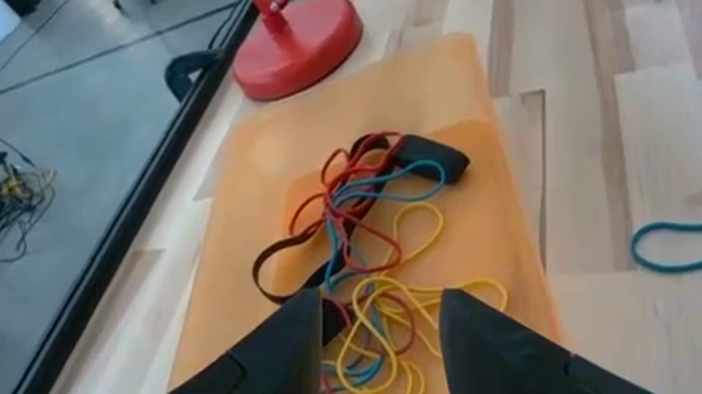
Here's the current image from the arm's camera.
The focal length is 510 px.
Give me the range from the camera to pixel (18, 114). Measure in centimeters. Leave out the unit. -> 364.2
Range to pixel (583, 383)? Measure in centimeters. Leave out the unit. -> 6.6
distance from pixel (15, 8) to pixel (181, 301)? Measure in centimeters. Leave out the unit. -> 540.0
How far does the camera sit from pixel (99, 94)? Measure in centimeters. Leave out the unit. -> 326.3
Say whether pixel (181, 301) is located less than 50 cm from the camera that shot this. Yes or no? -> yes
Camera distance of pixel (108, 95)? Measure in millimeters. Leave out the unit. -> 3168
